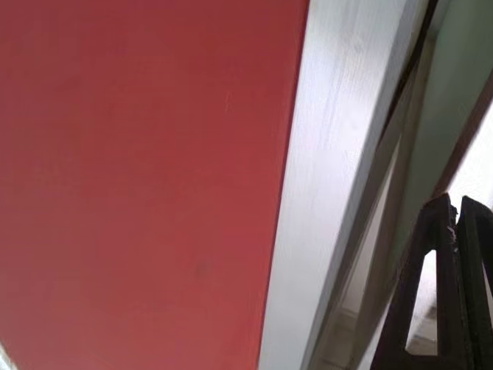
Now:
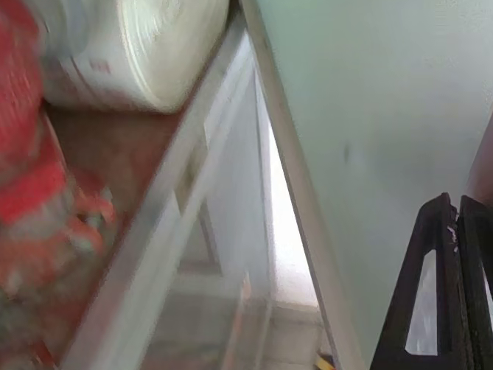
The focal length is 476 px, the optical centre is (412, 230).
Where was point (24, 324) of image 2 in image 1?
hidden
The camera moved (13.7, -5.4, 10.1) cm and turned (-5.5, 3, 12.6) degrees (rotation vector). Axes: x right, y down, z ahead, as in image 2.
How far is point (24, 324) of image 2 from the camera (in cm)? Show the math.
Match in image 1: hidden, so can't triangulate
Depth by eye ≈ 32.5 cm
